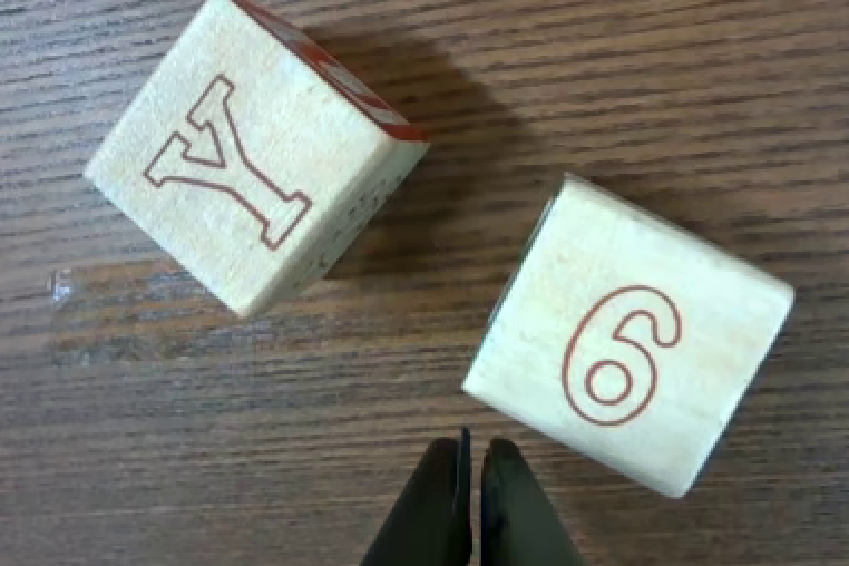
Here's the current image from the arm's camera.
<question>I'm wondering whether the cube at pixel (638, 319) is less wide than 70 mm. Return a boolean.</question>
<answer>true</answer>
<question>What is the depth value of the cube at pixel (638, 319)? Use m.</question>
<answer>0.085 m</answer>
